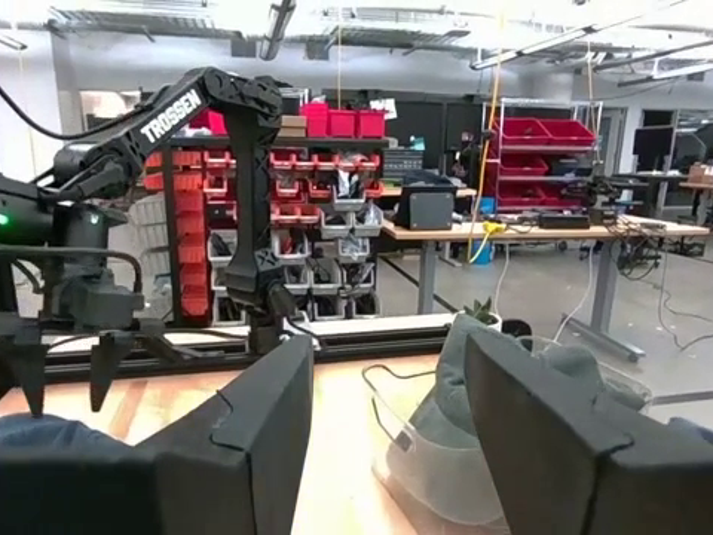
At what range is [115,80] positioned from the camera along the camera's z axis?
5016 mm

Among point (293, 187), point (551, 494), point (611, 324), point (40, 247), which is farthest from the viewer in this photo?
point (611, 324)

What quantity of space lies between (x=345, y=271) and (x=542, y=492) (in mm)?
2370

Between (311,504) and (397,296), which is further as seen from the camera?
(397,296)

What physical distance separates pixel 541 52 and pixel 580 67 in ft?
1.627

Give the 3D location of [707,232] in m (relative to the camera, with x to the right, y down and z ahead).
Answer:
(1.927, -0.192, 2.687)

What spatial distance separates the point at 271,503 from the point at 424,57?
231.88 inches

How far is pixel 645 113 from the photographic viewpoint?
18.385 feet

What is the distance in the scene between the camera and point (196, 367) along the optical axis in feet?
2.307

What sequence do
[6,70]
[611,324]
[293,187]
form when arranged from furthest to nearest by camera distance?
[6,70] → [611,324] → [293,187]

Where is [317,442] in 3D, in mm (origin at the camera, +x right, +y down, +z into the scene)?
(-46, 201, 551)

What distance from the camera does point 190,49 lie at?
5.173m

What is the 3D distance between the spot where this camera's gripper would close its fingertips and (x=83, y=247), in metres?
0.435

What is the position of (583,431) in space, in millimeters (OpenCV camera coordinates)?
(29, 21, 63)

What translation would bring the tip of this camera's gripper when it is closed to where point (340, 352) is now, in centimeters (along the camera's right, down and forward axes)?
(-3.2, 11.6, 65.3)

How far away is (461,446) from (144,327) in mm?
349

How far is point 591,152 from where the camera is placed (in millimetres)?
4776

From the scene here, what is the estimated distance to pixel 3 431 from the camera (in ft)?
1.507

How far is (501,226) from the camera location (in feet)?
8.359

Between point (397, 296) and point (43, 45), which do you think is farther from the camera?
point (43, 45)

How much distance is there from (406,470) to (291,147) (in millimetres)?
2002

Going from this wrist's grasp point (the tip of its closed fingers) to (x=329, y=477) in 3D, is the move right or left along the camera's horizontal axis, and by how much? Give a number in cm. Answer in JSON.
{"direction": "left", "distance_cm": 3.5}

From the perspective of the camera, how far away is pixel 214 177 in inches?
96.95

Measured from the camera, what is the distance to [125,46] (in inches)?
196.58

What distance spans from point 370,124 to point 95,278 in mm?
2008

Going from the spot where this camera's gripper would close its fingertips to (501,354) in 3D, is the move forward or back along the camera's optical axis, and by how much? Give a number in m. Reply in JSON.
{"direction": "back", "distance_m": 0.019}

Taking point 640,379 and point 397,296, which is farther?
point 397,296
